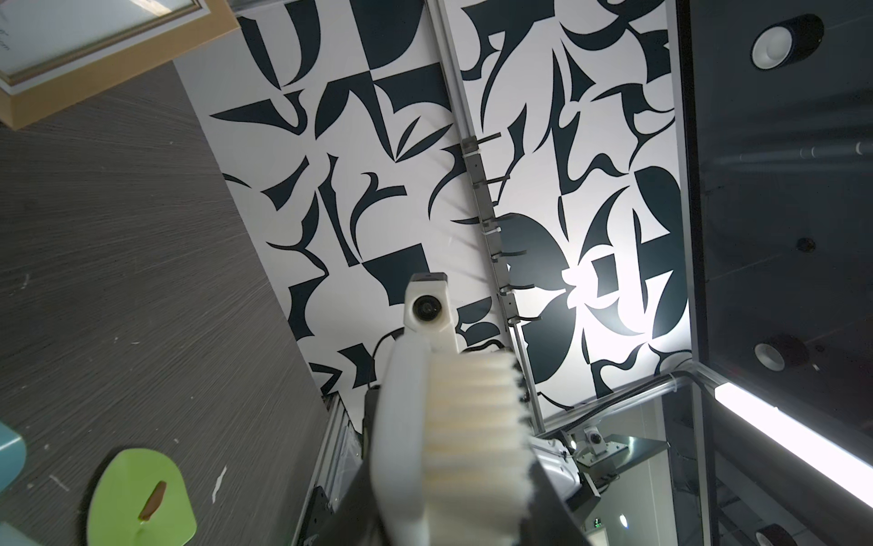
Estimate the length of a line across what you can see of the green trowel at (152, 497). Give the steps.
Real size ≈ 7.5 cm
Opposite edges: (92, 497), (188, 497)
Size in pixels = 188 − 92 = 96 px
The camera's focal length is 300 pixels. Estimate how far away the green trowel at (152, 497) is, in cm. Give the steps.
Depth = focal length × real size / size in pixels = 300 × 7.5 / 96 = 23.4 cm
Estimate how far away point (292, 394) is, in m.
0.537
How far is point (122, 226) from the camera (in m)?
0.307
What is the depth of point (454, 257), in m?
0.688
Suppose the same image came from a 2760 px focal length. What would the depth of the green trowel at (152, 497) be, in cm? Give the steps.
Depth = focal length × real size / size in pixels = 2760 × 7.5 / 96 = 215.6 cm
